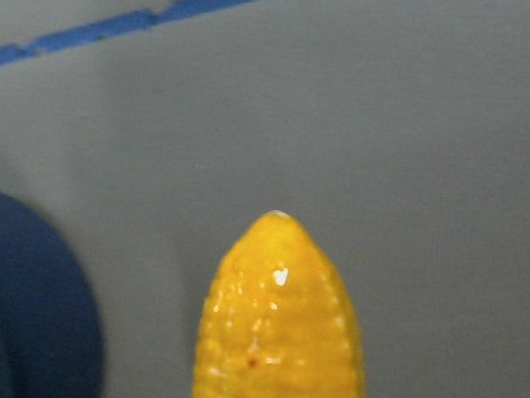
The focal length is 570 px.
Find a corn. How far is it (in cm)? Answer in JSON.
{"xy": [281, 348], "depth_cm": 10.7}
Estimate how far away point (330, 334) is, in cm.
11.1
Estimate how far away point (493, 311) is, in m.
0.241
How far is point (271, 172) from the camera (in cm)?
26.9
